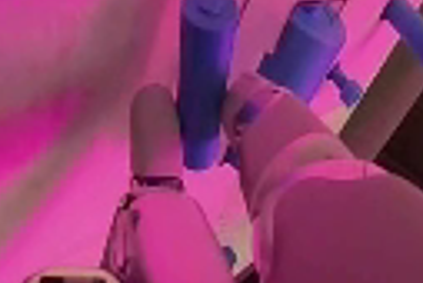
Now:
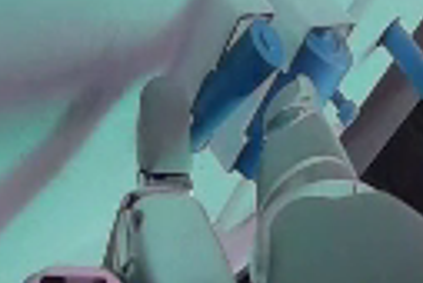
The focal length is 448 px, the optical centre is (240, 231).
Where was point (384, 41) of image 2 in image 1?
[388, 15]
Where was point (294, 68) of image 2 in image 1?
[280, 47]
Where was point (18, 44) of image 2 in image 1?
out of view
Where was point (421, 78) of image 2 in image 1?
out of view
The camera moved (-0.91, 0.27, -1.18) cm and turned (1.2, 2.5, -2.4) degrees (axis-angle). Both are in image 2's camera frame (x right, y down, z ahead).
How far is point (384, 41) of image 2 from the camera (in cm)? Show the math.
Same point in image 1: (388, 15)
Lens distortion: too large to triangulate
Estimated depth: about 26.1 cm
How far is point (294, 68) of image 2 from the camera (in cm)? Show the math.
Same point in image 1: (280, 47)
Lens distortion: too large to triangulate
Estimated depth: about 15.8 cm
